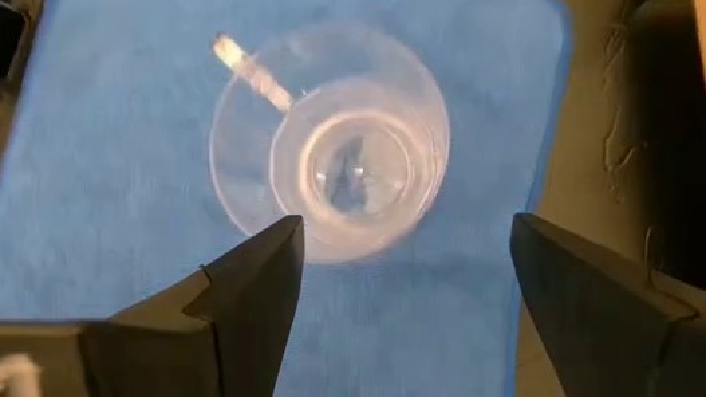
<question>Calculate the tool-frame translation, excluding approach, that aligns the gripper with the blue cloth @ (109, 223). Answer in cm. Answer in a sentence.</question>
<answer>In the gripper's own frame, pointing the fingers straight at the blue cloth @ (109, 223) calls for a shift of 14.7cm left and 5.8cm down.</answer>
